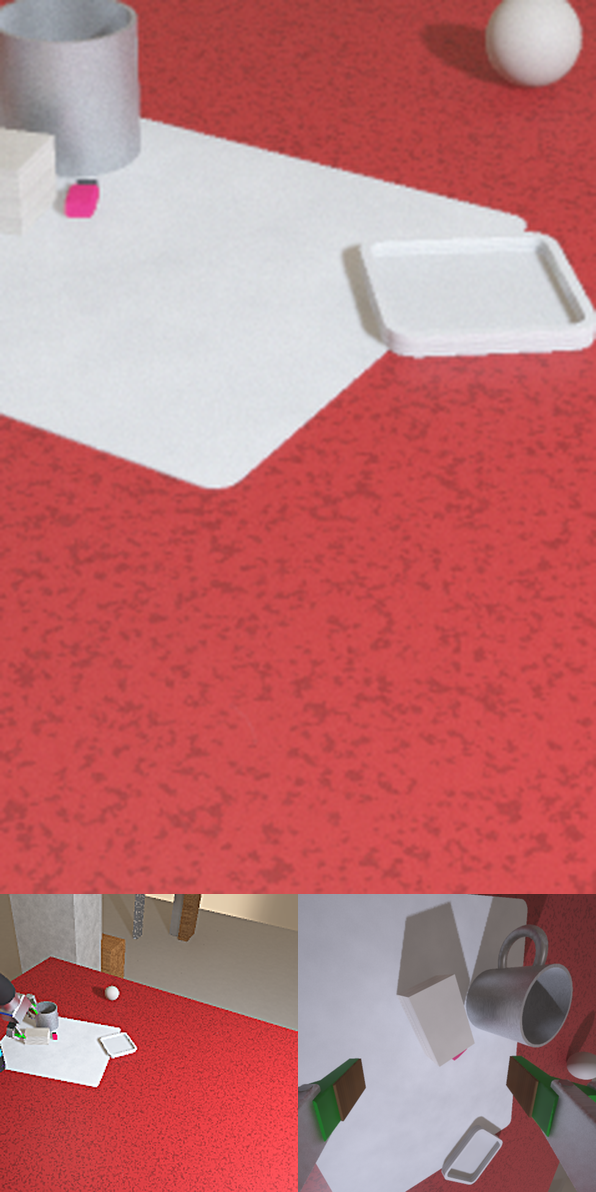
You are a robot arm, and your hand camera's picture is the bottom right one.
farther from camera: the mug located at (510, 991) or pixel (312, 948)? The mug located at (510, 991)
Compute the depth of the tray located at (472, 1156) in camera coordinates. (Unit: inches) Roughly 12.8 in
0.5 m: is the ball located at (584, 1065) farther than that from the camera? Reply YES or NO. NO
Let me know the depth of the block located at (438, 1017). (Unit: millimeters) Roughly 161 mm
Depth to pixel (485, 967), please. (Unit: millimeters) Roughly 216 mm
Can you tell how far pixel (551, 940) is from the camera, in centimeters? Roughly 26.5 cm
